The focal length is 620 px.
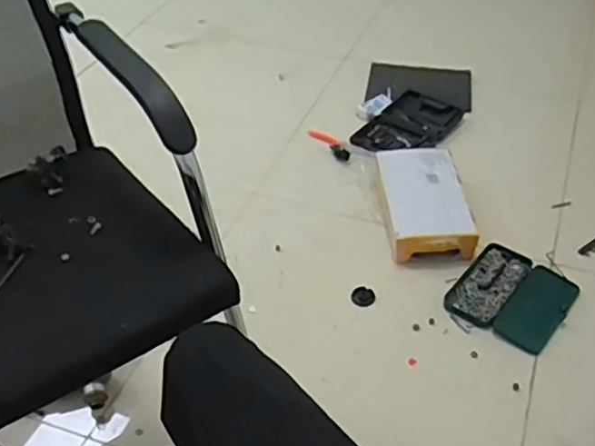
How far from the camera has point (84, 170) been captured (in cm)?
104.2

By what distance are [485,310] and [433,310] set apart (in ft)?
0.39

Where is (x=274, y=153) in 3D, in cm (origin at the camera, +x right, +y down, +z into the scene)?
(-6.5, -19.6, 191.7)

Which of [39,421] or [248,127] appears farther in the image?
[248,127]

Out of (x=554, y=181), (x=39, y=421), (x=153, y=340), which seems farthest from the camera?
(x=554, y=181)

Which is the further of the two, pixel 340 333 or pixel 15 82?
pixel 15 82

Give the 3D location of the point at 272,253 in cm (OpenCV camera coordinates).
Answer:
(-6.2, 8.4, 155.9)

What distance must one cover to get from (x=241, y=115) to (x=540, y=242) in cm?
100.2

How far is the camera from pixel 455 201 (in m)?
1.55

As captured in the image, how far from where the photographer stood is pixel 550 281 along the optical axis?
1.43 m

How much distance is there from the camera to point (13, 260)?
34.75 inches

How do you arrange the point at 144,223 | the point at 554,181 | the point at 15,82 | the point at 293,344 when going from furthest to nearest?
the point at 15,82, the point at 554,181, the point at 293,344, the point at 144,223

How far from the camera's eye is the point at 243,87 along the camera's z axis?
2131 millimetres

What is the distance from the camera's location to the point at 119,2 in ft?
8.85

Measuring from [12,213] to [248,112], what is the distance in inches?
45.92

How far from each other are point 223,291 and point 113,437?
514 mm

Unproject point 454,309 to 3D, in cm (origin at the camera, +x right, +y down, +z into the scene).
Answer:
(35.9, 19.9, 137.9)

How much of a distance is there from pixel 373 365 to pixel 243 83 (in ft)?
3.94

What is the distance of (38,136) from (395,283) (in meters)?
1.74

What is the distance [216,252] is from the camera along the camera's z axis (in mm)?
907

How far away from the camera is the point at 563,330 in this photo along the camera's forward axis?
133.7 cm

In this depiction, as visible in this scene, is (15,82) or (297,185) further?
(15,82)

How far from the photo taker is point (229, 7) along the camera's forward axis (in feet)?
9.00
